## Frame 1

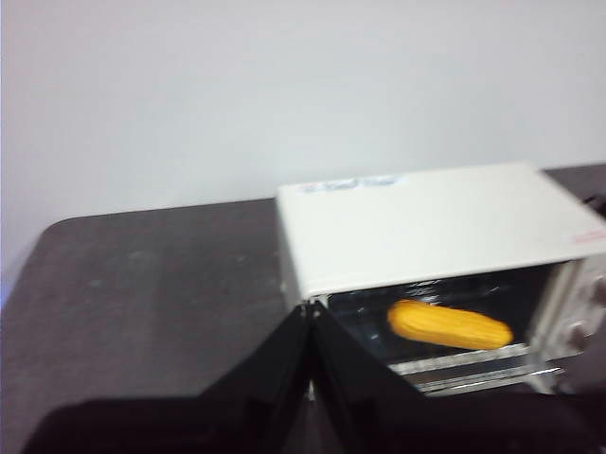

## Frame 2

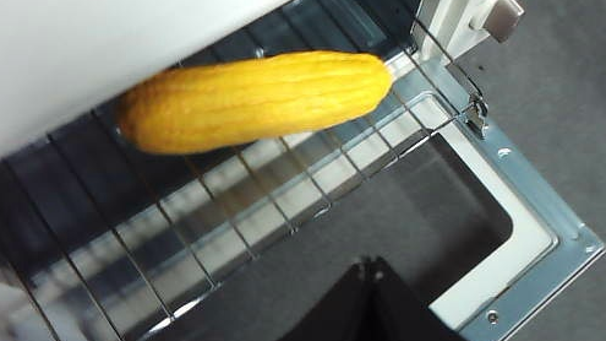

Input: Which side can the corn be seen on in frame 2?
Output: left
